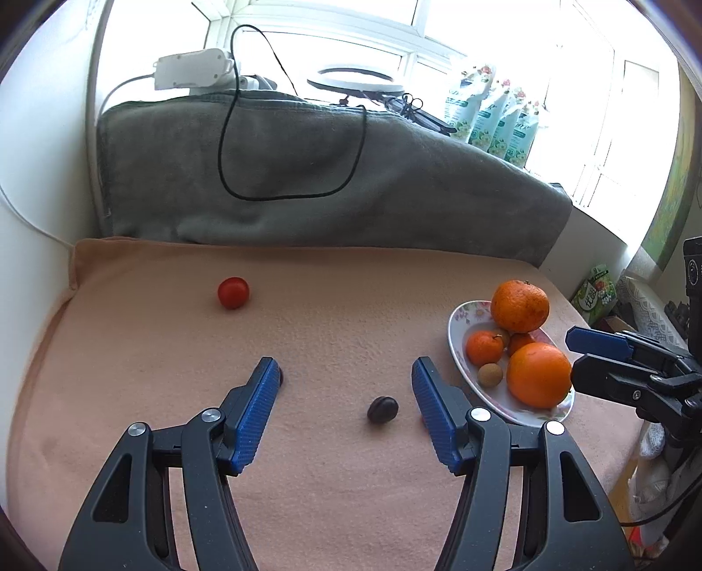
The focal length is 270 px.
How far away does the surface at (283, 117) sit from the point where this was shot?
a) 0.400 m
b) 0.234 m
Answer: b
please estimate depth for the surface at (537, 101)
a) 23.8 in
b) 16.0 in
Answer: b
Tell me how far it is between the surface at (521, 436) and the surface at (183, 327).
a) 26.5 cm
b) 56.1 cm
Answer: a
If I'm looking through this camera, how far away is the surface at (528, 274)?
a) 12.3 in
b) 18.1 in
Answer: b
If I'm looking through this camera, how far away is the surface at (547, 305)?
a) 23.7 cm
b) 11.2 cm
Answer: a
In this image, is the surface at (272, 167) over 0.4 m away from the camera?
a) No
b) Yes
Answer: a
